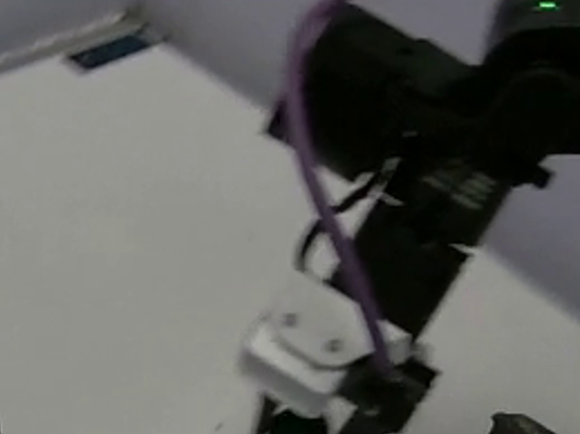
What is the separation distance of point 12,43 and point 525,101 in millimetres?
661

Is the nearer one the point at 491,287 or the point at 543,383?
the point at 543,383

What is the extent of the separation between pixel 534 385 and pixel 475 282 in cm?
11.9

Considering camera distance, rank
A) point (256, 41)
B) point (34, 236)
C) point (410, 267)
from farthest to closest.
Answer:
point (256, 41) > point (34, 236) > point (410, 267)

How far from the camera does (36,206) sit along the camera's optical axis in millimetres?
717

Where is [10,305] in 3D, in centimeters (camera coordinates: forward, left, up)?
(62.8, 20.2, -6.4)

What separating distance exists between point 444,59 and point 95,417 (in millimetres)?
327

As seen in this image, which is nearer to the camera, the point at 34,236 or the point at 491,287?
the point at 34,236

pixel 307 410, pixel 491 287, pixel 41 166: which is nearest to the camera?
pixel 307 410

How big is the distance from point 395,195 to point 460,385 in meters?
0.33

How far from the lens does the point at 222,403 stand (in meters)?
0.61

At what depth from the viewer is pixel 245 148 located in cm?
86.1

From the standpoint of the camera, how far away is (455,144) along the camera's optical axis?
1.299 ft

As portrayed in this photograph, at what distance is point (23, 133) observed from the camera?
0.78 m

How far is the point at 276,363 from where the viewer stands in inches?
13.47

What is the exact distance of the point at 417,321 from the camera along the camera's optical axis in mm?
419

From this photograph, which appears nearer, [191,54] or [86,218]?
[86,218]

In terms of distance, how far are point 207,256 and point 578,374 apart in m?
0.33

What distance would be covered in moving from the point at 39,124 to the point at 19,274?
195 mm

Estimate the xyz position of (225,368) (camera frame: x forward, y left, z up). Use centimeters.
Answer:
(63.9, 4.8, -11.1)

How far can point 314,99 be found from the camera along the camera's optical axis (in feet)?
1.33

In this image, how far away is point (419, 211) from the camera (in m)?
0.41

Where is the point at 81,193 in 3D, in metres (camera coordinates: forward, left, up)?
(0.745, 0.175, 0.019)
